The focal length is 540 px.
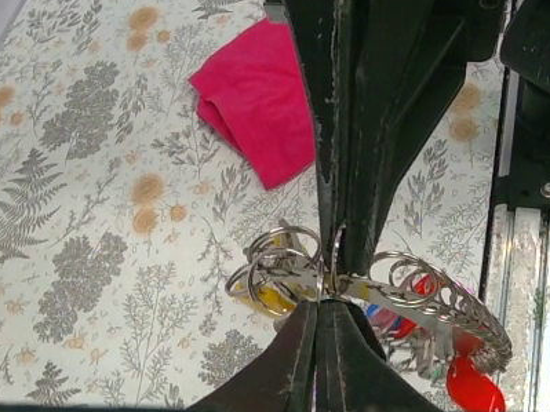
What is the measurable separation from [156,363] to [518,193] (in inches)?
14.73

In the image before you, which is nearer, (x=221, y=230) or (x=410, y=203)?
(x=410, y=203)

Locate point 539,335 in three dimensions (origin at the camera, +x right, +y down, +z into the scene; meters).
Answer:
(0.219, 0.107, 0.417)

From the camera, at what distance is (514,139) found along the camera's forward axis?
49.8cm

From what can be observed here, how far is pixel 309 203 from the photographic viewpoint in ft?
1.786

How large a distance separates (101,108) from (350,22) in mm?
627

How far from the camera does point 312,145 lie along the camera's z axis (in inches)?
22.40

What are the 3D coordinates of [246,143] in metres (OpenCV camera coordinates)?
(-0.029, -0.064, 0.572)

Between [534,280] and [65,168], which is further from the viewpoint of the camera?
[65,168]

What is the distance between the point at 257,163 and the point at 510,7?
0.323 meters

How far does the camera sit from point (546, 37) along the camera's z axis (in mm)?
396

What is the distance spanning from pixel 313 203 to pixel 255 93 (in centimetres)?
14.2

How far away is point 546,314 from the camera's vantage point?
42.3 centimetres

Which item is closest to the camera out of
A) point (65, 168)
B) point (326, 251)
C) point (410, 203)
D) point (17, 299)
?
point (326, 251)

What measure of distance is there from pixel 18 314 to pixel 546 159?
0.557m

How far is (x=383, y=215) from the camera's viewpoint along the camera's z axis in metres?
0.152

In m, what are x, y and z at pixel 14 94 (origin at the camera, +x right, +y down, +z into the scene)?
(-0.349, -0.149, 0.767)

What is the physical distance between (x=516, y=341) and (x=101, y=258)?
423mm

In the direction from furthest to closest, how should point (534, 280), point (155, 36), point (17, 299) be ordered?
1. point (155, 36)
2. point (17, 299)
3. point (534, 280)

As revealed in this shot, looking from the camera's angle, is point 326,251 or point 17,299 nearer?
point 326,251

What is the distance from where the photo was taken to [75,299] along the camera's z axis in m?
0.575

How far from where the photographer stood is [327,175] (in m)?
0.138

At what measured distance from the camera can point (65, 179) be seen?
661mm
